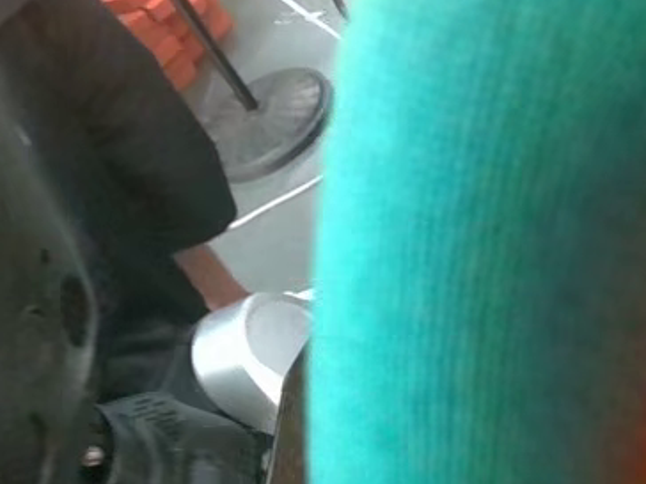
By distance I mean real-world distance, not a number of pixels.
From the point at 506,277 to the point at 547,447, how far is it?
1.3cm

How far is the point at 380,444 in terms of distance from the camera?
0.050 m

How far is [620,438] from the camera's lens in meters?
0.052

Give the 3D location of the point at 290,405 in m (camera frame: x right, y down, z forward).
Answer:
(-0.003, 0.016, 0.071)

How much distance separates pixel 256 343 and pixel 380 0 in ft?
1.312

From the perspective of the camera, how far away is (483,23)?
0.041m

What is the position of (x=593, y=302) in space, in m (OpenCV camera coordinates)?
(0.019, 0.004, 0.049)

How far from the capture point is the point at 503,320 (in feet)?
0.156

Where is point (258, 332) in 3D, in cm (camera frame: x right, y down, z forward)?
(-3.9, 5.5, 43.8)

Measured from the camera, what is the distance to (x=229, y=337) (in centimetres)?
44.4

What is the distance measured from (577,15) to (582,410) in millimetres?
28

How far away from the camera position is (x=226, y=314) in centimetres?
46.2

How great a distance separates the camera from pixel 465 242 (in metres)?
0.046

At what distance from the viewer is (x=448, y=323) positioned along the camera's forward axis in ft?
0.154

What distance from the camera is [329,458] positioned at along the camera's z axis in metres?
0.053

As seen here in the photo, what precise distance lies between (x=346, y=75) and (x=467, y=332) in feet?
0.064
